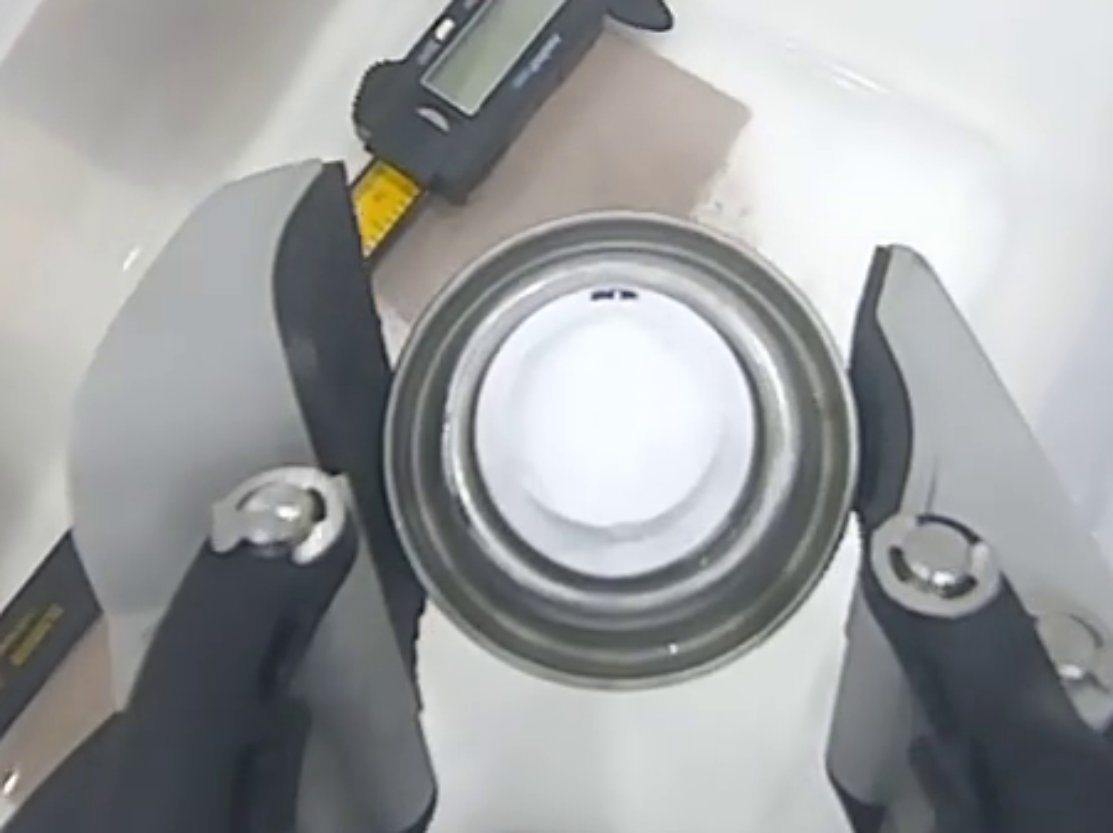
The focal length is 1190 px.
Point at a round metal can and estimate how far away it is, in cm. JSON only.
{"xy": [622, 428], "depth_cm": 10.7}
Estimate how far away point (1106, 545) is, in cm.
17.6
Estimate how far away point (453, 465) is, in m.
0.11
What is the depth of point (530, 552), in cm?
10.7
